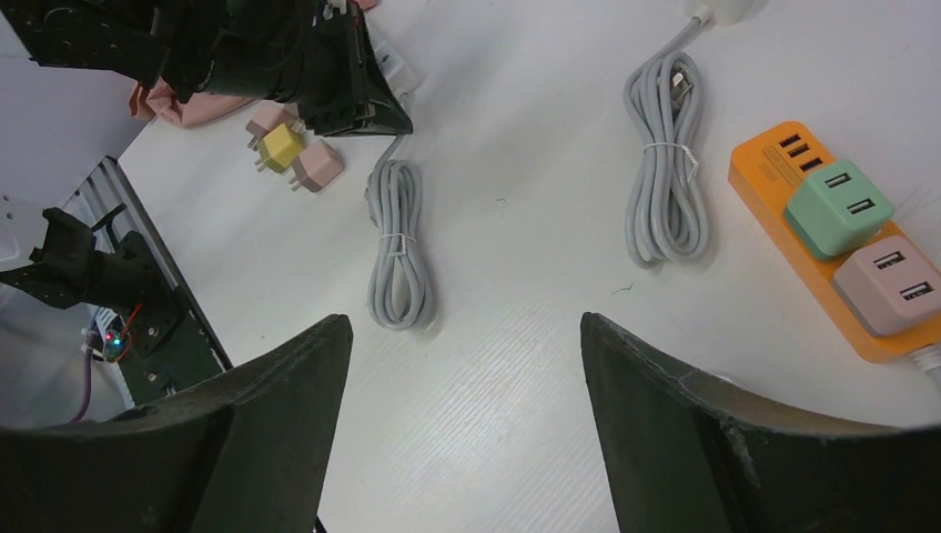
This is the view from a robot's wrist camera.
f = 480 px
[request] Sideways adjustment for the teal plug at pixel column 838, row 211? In inches, please. Reply in plain English.
[reply] Just about 7.7 inches to the right.
[request] How far should you strafe to line up with the orange socket strip at pixel column 769, row 171? In inches, please. Reply in plain English.
[reply] About 7.9 inches to the right.
[request] how far forward along the tool axis is the orange socket strip at pixel column 769, row 171 relative to the finger tips
In inches, please. Reply in plain English.
[reply] Around 6.6 inches to go.
